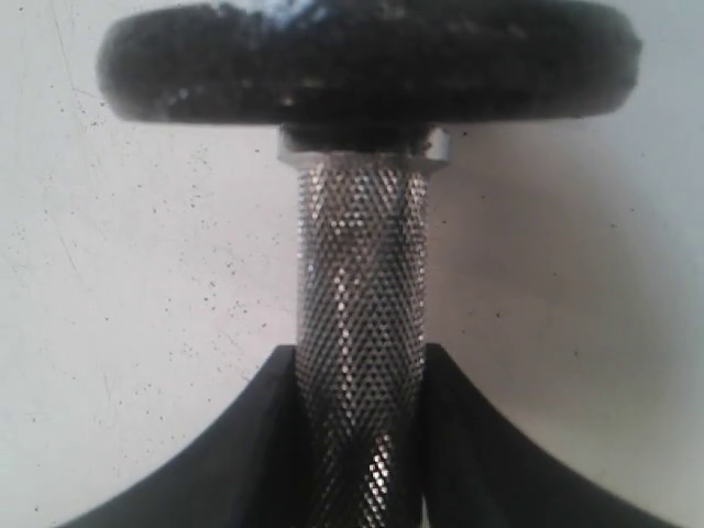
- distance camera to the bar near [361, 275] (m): 0.086
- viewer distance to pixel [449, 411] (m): 0.087
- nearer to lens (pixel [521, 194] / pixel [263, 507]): pixel [263, 507]
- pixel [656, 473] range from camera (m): 0.122
